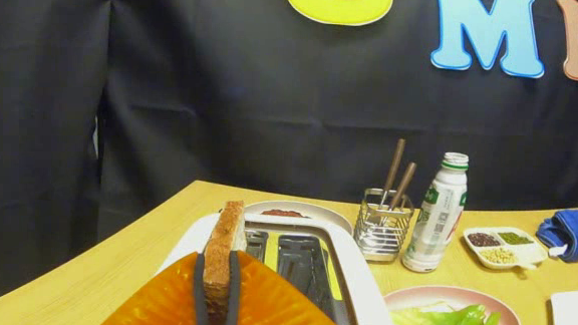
Input: In this picture, how far from the camera is the wooden table at column 42, row 321?
Output: 233 mm.
Input: Give me the range from the camera to the white toaster at column 363, row 296.
Output: 162 mm.
Input: Farther one, the spot at column 309, row 95 or the white bottle at column 440, row 213?
Output: The spot at column 309, row 95.
Input: Looking at this photo, what's the depth of the spot at column 81, row 264?
Output: 356 mm.
Input: Does the gap between the lens and the spot at column 293, row 149 exceed 400 mm?
Output: Yes.
